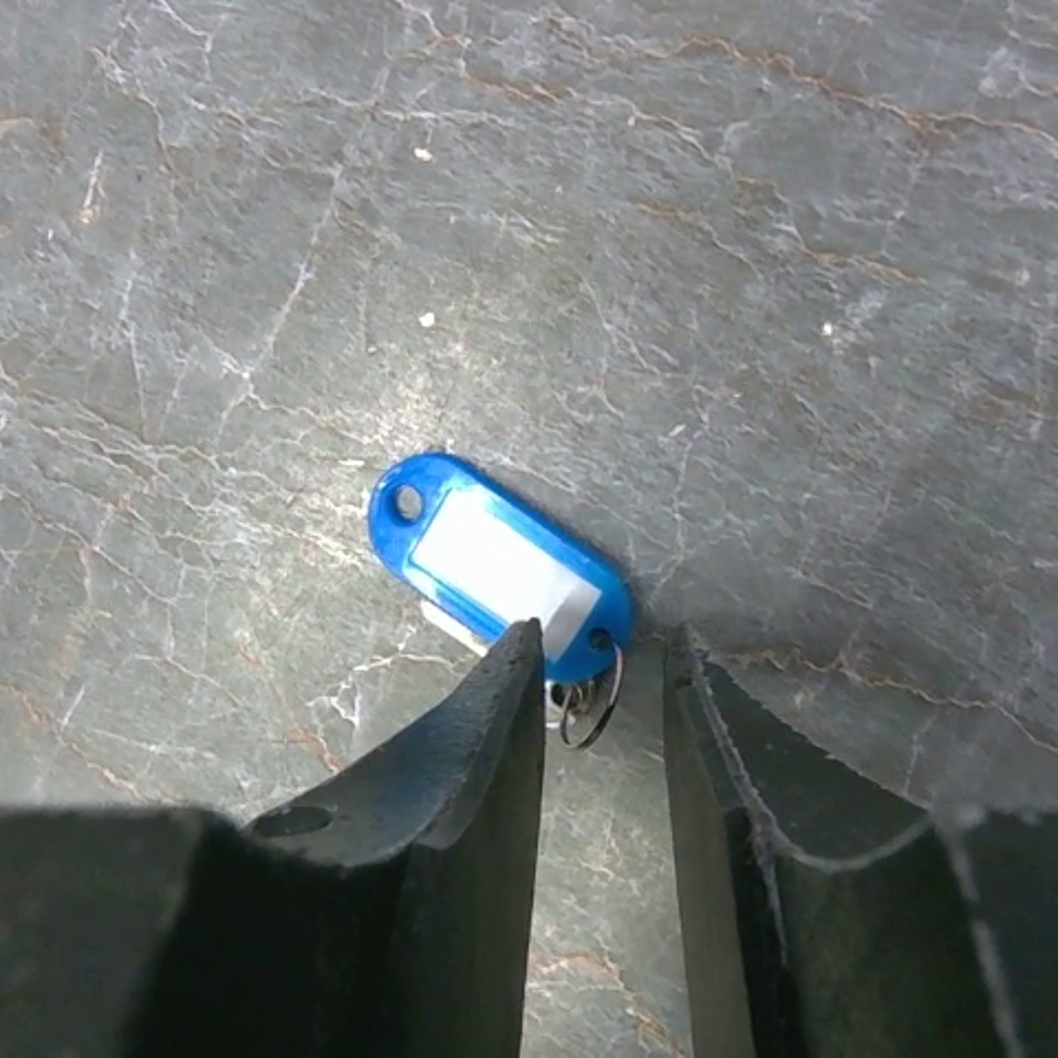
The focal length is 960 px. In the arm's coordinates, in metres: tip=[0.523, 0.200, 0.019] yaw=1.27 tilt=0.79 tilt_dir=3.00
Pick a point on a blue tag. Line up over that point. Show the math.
Blue tag: pixel (463, 541)
Where the gripper would land: (605, 635)
Error right in the image ≈ -0.023 m
Error up in the image ≈ 0.015 m
Image right, in the arm's axes = (cos(yaw), sin(yaw)) = (cos(1.27), sin(1.27)) = (0.296, 0.955)
Image up, in the arm's axes = (-sin(yaw), cos(yaw)) = (-0.955, 0.296)
Move = error right · image right + error up · image up = -0.023 · (0.296, 0.955) + 0.015 · (-0.955, 0.296) = (-0.021, -0.018) m
Goal = tip + move = (0.523, 0.200) + (-0.021, -0.018) = (0.502, 0.182) m
Length of the move = √((-0.021)² + (-0.018)²) = 0.028 m
Lined up to begin with (within 0.02 m)? 0.028 ≥ 0.02, so no
